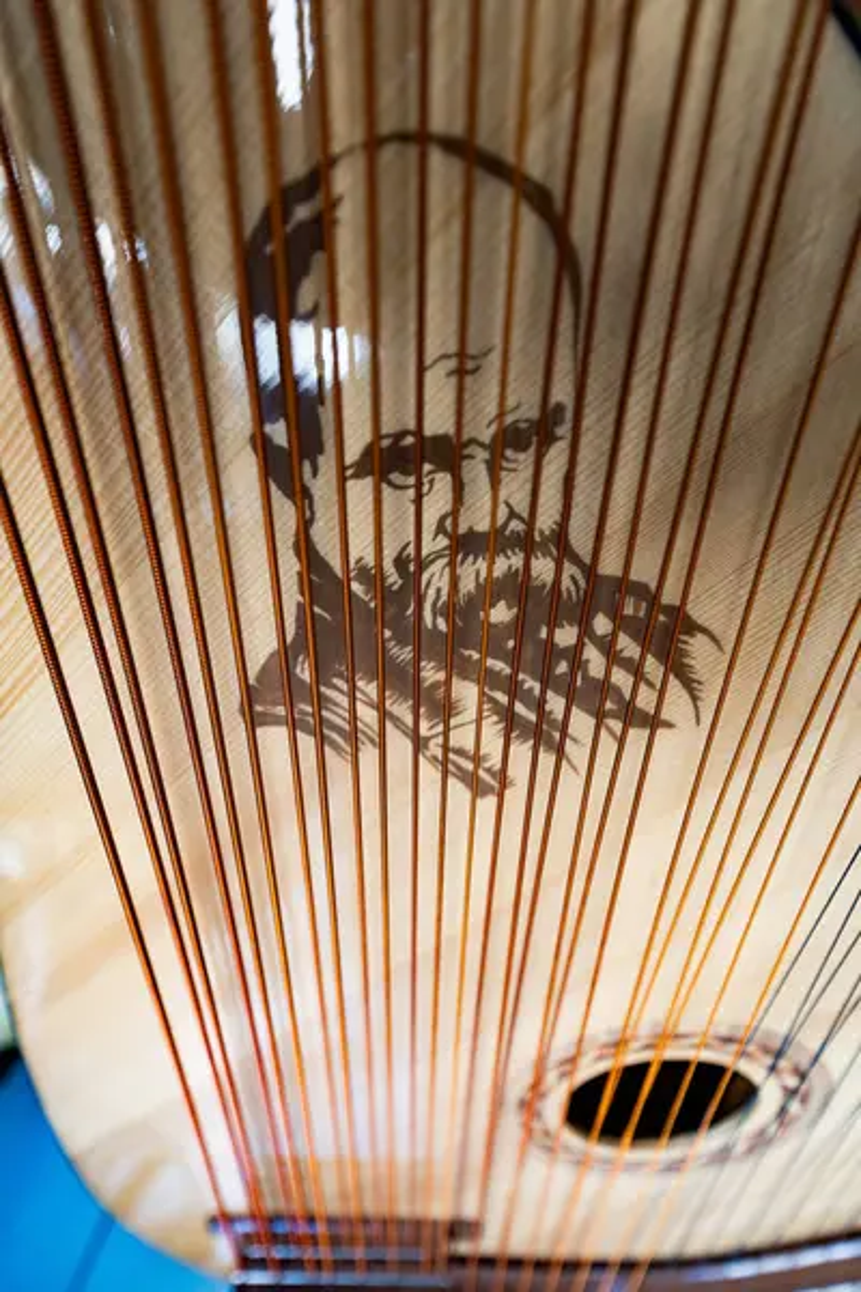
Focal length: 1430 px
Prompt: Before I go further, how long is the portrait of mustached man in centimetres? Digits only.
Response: 14.0

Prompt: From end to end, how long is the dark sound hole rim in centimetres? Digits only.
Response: 6.6

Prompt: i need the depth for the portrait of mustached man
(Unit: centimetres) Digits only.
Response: 31.2

